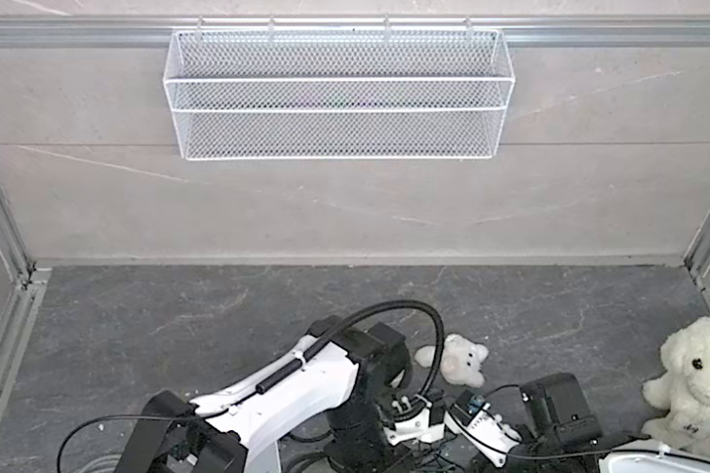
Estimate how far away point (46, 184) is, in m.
1.146
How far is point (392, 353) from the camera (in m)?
0.805
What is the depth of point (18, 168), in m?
1.116
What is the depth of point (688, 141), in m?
1.092
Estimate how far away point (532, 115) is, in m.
1.058
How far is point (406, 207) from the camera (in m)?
1.185
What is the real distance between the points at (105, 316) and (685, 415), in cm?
87.7
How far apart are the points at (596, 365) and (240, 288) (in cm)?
58.5
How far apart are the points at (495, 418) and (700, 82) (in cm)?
59.3
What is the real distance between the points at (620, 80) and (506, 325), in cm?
39.7
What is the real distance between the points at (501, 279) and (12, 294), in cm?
85.8
